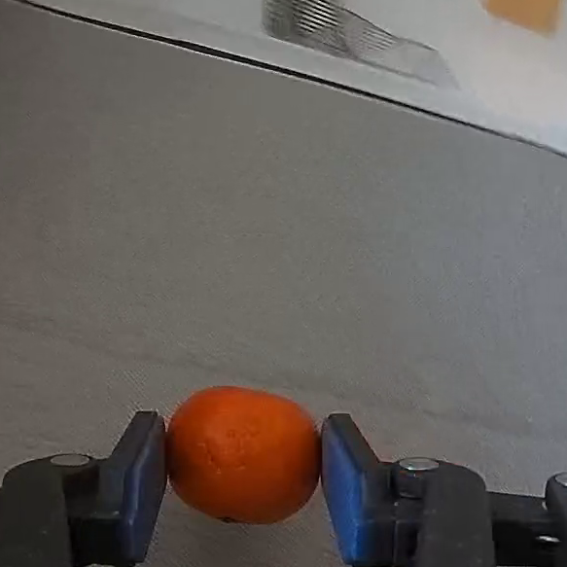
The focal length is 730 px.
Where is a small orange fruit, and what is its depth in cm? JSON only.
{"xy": [243, 451], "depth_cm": 14.0}
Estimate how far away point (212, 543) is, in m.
0.184
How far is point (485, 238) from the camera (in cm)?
32.5
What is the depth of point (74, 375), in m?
0.208
